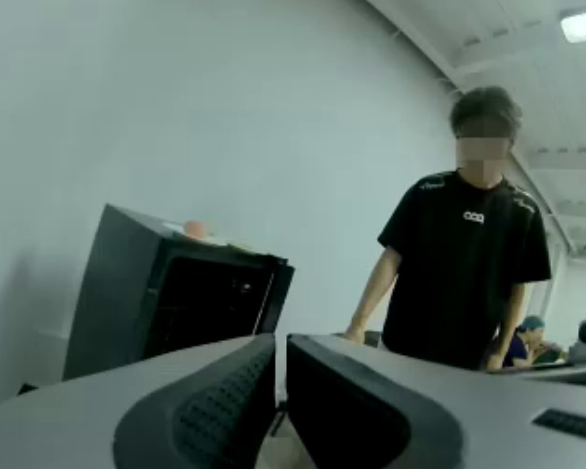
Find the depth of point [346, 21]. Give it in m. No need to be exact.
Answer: about 1.5 metres
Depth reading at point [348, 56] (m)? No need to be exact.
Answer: about 1.5 metres
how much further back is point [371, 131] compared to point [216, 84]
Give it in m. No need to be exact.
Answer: about 0.5 metres
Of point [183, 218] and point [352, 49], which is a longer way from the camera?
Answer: point [352, 49]
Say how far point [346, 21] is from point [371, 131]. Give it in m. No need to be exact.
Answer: about 0.7 metres
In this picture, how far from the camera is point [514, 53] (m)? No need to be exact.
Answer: about 1.4 metres
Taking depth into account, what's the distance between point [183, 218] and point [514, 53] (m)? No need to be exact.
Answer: about 2.4 metres
